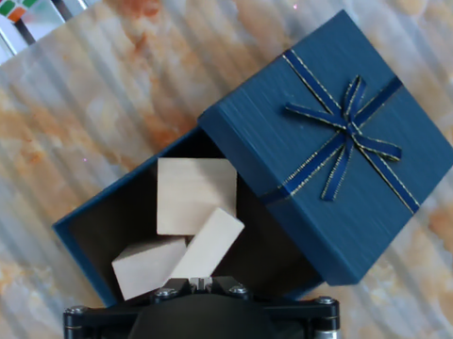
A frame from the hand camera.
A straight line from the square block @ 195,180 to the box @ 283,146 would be 72 mm long.
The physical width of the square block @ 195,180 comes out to 59 mm.
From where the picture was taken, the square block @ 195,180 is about 321 mm away.
